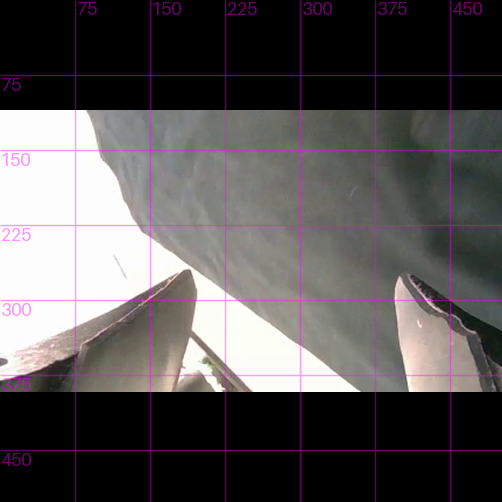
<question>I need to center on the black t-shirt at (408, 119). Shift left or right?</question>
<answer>Right.</answer>
